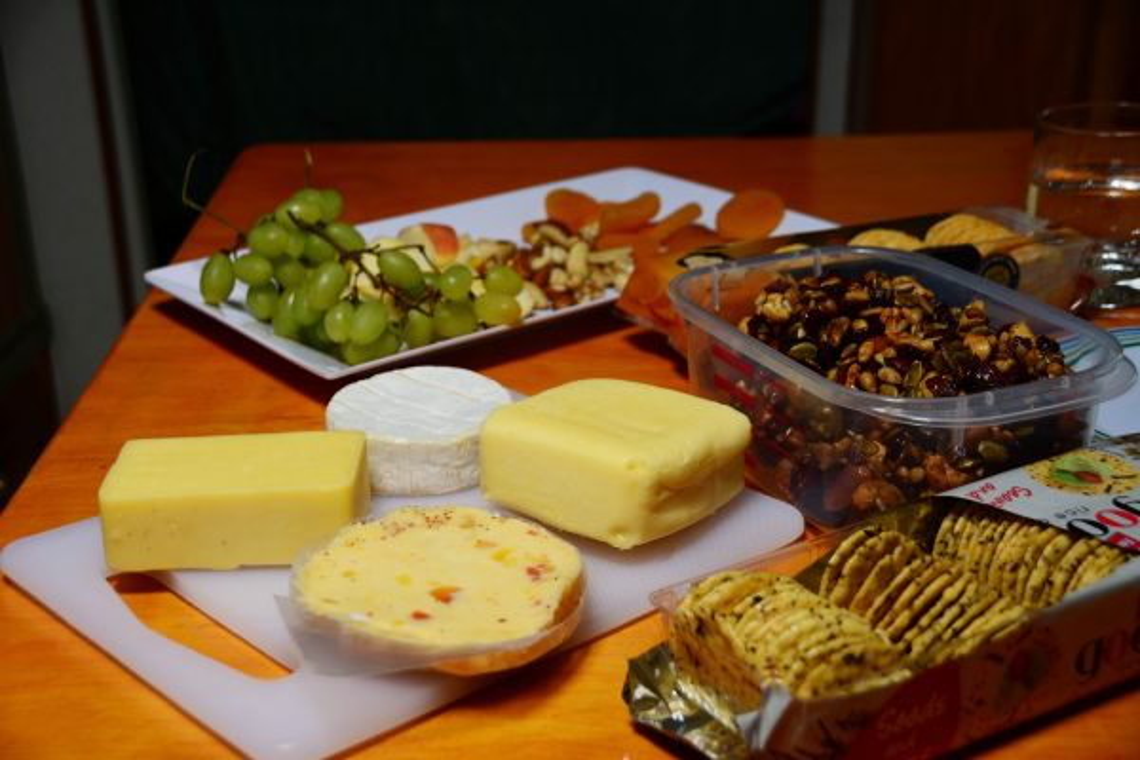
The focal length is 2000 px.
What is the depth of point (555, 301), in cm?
95.9
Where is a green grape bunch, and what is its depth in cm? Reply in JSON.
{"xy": [356, 285], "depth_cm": 90.2}
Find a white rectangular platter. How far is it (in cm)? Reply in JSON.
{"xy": [472, 225], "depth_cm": 110.0}
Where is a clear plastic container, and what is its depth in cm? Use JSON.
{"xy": [882, 426], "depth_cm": 70.9}
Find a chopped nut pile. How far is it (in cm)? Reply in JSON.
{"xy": [890, 363], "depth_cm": 73.3}
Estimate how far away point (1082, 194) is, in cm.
95.0
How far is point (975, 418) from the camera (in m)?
0.703
